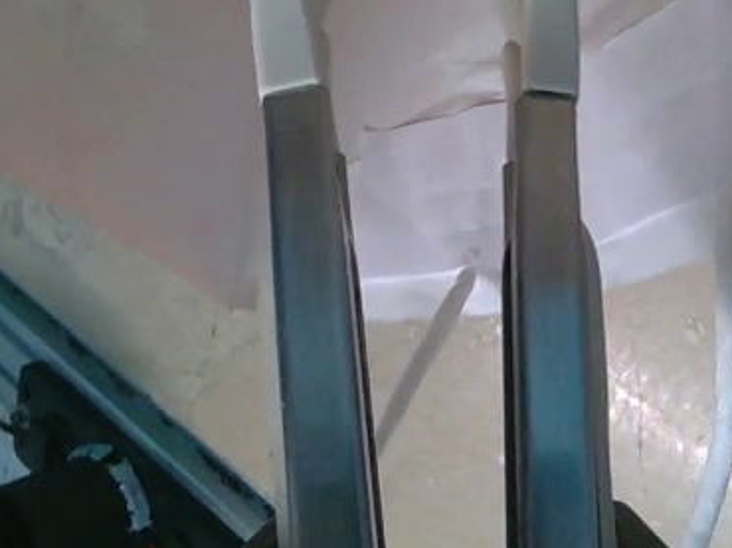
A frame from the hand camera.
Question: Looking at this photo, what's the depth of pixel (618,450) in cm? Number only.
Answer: 24.6

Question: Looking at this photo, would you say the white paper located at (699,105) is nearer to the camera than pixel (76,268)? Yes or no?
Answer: Yes

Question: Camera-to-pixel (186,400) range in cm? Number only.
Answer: 39.0

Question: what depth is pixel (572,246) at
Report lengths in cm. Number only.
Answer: 8.1

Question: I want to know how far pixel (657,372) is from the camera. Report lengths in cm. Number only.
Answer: 23.3

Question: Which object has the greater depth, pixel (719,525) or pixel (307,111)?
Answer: pixel (719,525)

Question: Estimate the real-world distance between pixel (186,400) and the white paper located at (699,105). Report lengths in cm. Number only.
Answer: 28.0

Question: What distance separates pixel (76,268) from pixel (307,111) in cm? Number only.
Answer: 37.9

